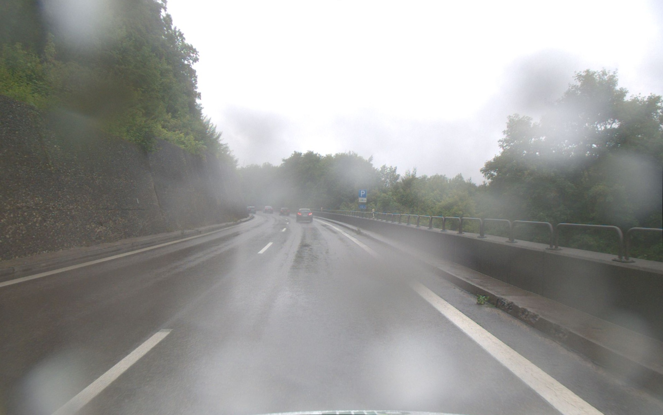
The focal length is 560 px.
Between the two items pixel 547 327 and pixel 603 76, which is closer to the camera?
pixel 547 327

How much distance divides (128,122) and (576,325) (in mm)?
25566

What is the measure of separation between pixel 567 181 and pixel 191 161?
981 inches

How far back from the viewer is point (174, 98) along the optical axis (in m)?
70.4

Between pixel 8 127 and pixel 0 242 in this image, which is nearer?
pixel 0 242

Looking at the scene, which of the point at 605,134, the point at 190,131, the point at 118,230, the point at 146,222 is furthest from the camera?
the point at 190,131

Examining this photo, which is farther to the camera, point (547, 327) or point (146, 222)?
point (146, 222)

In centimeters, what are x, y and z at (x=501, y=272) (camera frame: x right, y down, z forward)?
(323, 128, 1092)

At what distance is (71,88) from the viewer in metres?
29.8

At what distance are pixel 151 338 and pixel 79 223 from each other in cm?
1258

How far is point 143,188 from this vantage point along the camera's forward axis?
25.9 m

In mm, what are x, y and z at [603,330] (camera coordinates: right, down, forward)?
(3043, 1376, 6375)

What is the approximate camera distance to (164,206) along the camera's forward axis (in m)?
28.8

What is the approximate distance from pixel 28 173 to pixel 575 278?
1411 cm

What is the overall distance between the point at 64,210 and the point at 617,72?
94.0 ft

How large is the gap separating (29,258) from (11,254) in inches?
37.2

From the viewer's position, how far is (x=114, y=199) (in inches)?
842

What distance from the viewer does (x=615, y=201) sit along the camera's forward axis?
27896 millimetres

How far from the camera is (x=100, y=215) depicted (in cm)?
1972

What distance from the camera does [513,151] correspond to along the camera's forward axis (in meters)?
32.6

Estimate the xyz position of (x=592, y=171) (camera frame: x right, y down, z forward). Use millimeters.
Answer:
(13328, -1631, 29054)

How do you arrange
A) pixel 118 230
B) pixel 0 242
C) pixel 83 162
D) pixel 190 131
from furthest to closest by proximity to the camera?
pixel 190 131
pixel 118 230
pixel 83 162
pixel 0 242

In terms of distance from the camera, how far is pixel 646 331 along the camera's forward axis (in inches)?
240
